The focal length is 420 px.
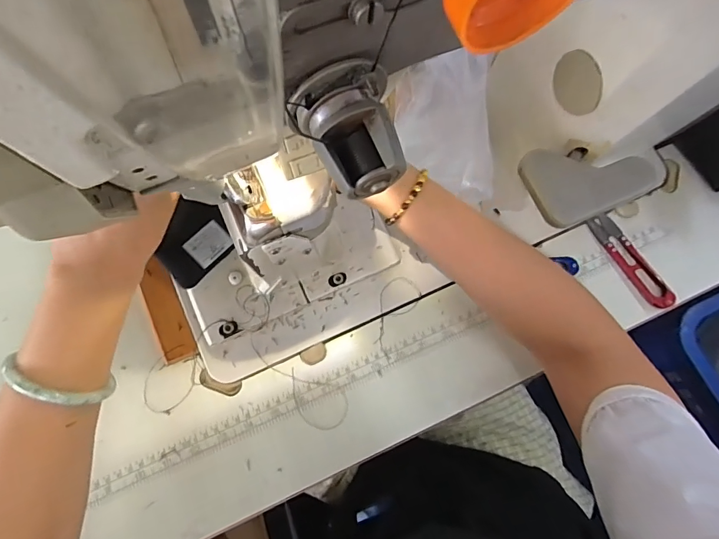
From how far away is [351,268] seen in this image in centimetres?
40.7

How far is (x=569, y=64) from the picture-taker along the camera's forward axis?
1.016ft

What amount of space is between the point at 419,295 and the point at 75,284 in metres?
0.282

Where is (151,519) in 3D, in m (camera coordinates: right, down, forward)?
(-0.177, 0.212, 0.354)

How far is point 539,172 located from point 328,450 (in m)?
0.296

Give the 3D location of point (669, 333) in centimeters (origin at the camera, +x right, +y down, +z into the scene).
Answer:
(36.8, 7.7, 49.4)

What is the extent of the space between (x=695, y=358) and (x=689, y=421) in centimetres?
27.4

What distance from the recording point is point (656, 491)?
0.721 ft

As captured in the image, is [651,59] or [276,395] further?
[276,395]

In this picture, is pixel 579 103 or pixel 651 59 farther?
pixel 579 103

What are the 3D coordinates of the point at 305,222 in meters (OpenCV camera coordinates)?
(-0.034, -0.030, 0.264)

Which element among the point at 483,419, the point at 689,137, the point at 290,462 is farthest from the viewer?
the point at 483,419

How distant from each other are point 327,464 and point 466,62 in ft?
1.221

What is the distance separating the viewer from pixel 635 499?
0.753 ft

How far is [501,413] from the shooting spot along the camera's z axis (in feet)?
1.800

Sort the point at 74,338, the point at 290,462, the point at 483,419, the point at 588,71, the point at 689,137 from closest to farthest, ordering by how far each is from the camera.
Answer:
the point at 74,338
the point at 588,71
the point at 290,462
the point at 689,137
the point at 483,419

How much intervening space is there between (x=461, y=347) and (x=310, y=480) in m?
0.178

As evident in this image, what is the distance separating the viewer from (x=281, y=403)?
1.254 ft

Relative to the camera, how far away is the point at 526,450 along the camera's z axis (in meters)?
0.520

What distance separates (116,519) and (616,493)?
38.0 cm

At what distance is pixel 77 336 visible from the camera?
24.5 cm

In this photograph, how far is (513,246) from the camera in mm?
320

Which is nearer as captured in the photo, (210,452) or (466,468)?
(210,452)
